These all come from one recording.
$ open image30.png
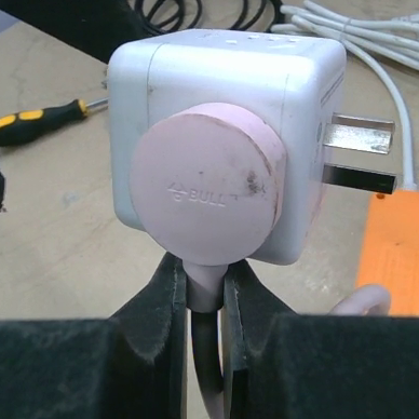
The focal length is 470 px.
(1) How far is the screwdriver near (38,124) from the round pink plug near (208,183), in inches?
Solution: Roughly 15.7 inches.
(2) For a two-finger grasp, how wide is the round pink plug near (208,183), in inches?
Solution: Roughly 1.3 inches.
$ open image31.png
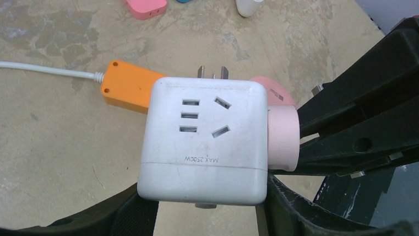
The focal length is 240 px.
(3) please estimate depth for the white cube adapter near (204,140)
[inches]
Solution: Roughly 4.1 inches.
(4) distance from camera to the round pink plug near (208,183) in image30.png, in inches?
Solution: Roughly 4.0 inches.
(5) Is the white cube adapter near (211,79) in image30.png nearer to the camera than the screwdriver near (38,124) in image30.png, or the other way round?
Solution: The white cube adapter.
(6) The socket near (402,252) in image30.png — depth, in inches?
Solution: Roughly 11.4 inches.
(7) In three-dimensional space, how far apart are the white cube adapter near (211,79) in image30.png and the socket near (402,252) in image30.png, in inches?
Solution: Roughly 8.9 inches.
